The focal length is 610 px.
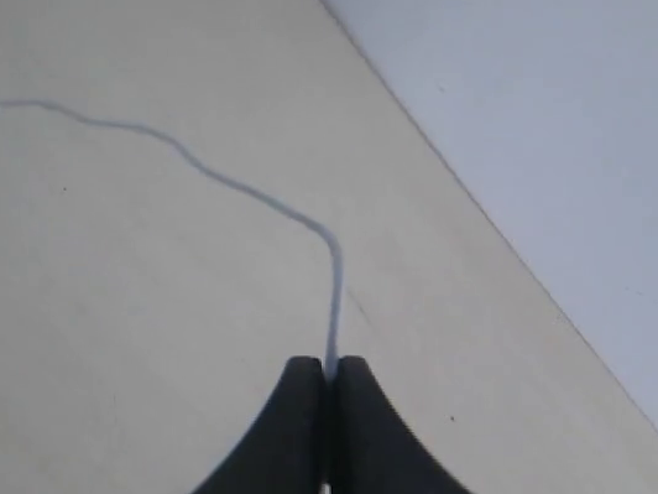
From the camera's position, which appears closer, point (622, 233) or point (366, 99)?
point (622, 233)

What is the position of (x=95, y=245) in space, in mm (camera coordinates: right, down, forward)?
(-137, -1, 360)

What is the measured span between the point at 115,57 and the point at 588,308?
0.406 meters

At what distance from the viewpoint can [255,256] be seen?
0.407 meters

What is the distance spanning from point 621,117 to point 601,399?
288mm

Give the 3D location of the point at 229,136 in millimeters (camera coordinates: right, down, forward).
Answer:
(-67, -74, 407)

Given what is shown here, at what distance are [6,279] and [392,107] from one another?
0.294 metres

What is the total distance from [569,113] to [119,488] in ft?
1.143

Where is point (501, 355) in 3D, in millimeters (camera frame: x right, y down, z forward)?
(139, 88, 497)

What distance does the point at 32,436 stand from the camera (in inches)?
13.18

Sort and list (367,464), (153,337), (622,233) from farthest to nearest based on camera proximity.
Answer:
(622,233) > (153,337) > (367,464)

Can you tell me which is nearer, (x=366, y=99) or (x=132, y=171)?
(x=132, y=171)

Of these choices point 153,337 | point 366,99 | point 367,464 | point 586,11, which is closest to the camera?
point 367,464

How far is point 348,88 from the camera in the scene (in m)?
0.457

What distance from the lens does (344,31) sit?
0.464 meters

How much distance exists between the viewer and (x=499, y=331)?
0.499 metres

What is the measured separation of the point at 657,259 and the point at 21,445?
40.7cm

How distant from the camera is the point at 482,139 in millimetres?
448

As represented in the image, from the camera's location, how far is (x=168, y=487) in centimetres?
36.5

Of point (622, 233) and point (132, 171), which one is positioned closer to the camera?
point (132, 171)

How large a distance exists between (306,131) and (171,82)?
9.9cm

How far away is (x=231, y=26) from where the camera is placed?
1.367 feet

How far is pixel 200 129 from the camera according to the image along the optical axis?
398 millimetres
